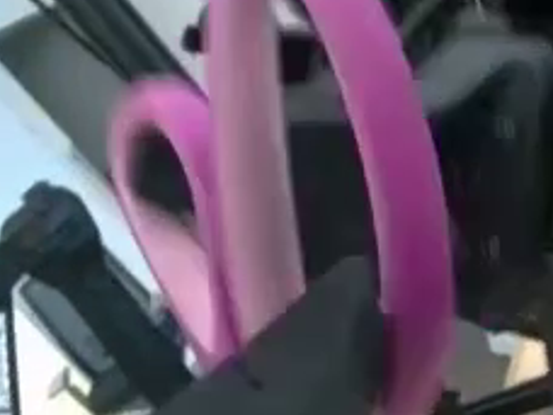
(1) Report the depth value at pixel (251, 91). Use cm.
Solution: 11.6 centimeters
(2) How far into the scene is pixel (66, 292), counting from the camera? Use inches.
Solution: 38.5 inches
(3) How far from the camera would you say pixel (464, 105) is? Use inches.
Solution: 6.4 inches
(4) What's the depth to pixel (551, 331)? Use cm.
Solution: 9.9 centimeters
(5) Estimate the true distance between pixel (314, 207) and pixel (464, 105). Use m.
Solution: 0.038 meters
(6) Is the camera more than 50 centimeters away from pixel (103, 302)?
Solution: Yes
